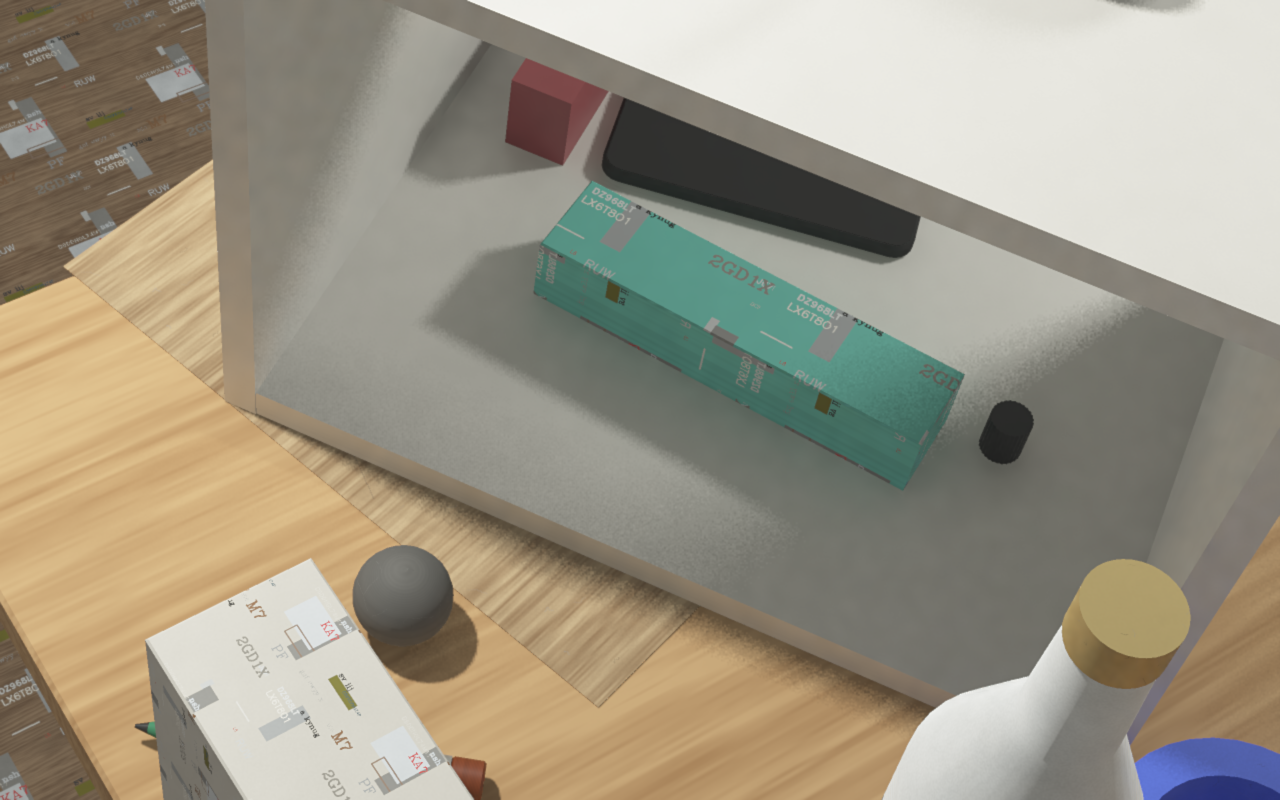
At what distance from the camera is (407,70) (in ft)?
3.191

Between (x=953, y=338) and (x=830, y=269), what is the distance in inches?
2.51

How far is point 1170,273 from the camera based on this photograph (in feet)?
2.269

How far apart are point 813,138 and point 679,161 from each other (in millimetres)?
340

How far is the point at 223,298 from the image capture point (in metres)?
0.907

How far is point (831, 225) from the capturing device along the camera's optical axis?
3.385ft

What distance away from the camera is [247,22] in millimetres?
777

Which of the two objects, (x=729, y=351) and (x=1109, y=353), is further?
(x=1109, y=353)

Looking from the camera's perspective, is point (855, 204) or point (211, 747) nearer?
point (211, 747)

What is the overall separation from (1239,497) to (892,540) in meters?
0.219

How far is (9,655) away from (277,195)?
1120mm

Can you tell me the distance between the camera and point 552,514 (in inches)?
36.80

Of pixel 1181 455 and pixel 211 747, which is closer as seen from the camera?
pixel 211 747

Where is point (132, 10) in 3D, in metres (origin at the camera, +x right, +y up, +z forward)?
(-0.516, 0.396, 2.321)

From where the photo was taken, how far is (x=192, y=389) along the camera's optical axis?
38.10 inches

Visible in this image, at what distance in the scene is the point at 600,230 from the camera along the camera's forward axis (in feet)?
3.209

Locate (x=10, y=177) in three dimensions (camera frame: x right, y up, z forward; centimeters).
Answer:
(-60.1, 21.2, 217.9)
